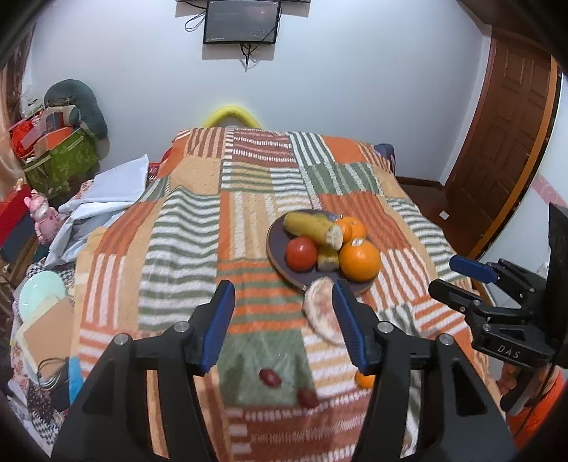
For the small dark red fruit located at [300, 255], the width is 5 cm.
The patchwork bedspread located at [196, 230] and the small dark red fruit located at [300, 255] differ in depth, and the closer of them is the small dark red fruit.
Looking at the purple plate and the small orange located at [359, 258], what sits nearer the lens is the small orange.
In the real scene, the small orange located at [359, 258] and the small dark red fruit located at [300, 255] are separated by 9 cm, point to point.
